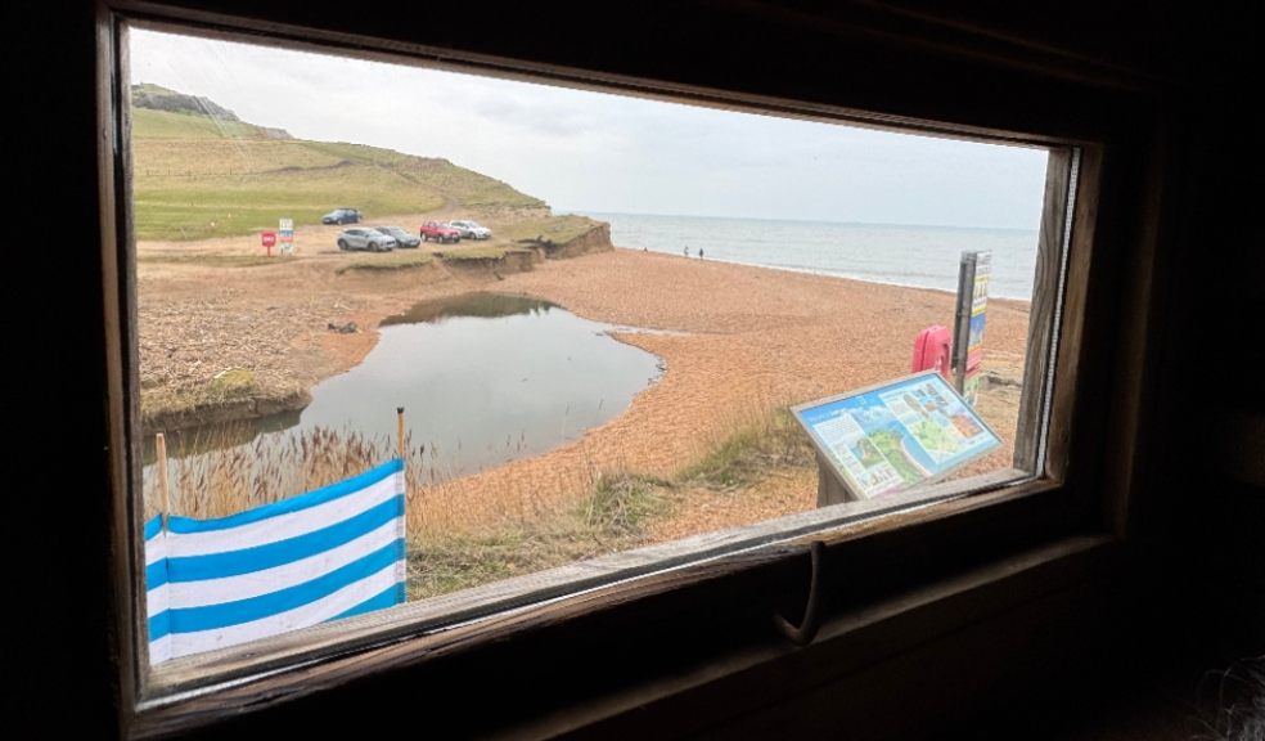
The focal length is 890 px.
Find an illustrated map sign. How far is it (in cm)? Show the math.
Pixel: (896, 432)
Endpoints: (809, 435), (991, 430)
Apparent size = √((991 − 809)² + (435 − 430)²) = 182 px
Physical size ≈ 85.0 cm
Depth = focal length × physical size / apparent size = 890 × 85.0 / 182 = 415.7 cm
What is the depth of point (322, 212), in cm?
220.8
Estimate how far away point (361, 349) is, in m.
2.38
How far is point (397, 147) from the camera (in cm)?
226.2
